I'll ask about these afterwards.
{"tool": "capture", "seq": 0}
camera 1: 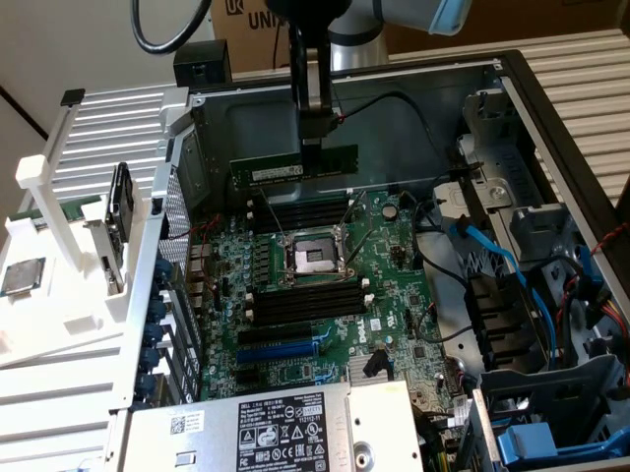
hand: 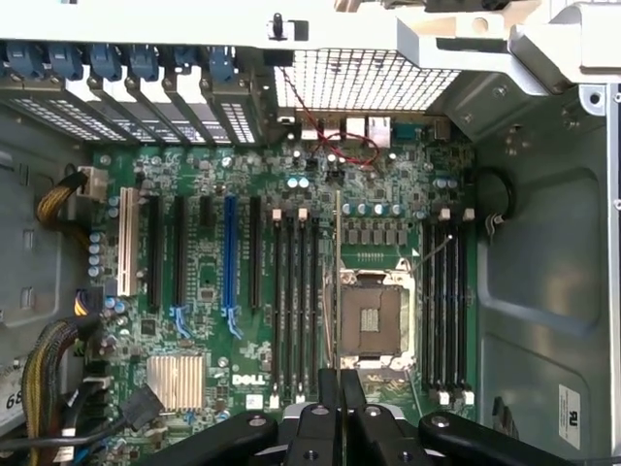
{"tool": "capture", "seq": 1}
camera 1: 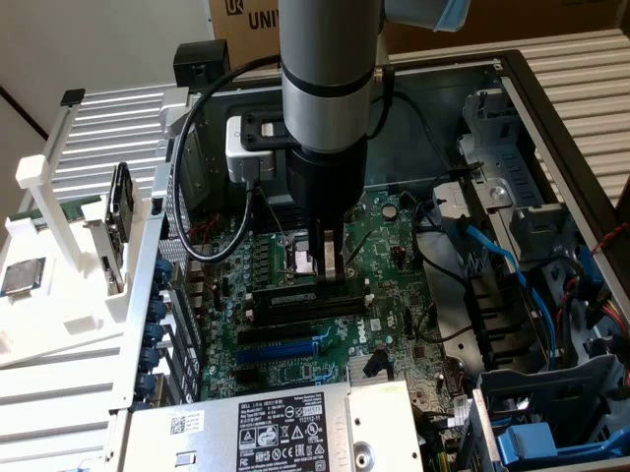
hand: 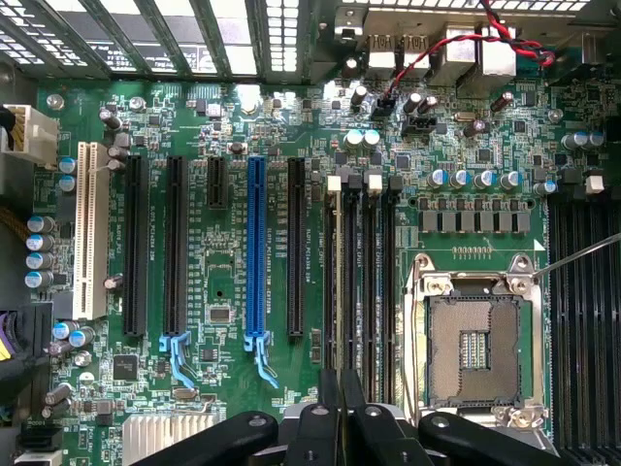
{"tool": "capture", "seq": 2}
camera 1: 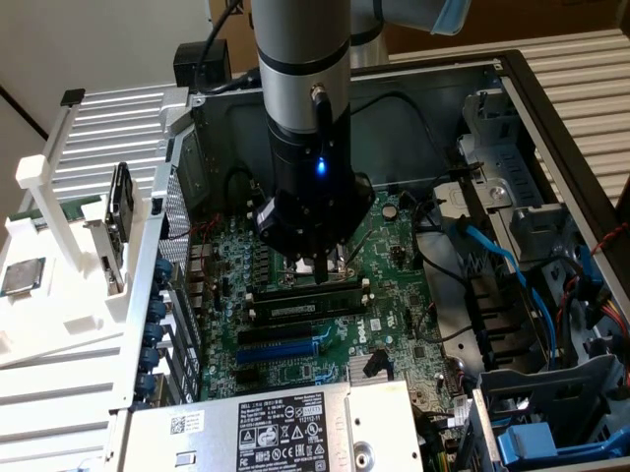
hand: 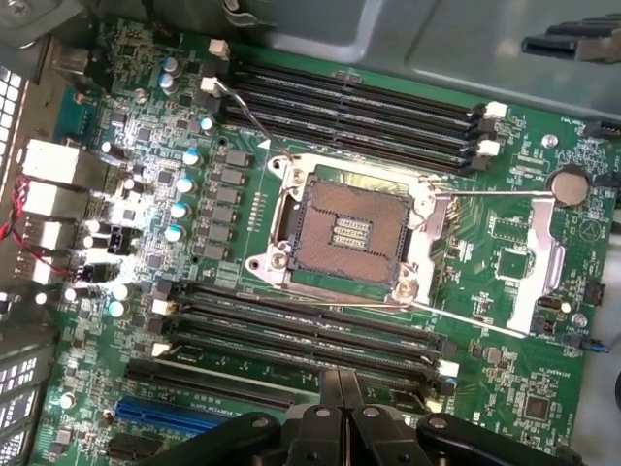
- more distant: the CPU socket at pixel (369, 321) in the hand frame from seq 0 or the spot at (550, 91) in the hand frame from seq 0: The CPU socket at pixel (369, 321) in the hand frame from seq 0.
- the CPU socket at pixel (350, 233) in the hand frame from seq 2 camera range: 0.21 meters.
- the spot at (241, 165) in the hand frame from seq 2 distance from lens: 0.21 meters.
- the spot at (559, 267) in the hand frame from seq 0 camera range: 0.22 meters.
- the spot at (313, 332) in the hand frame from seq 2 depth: 0.21 meters.
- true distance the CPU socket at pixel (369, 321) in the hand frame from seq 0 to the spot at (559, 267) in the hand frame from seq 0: 0.15 meters.
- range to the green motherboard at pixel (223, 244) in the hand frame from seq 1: 0.20 meters.
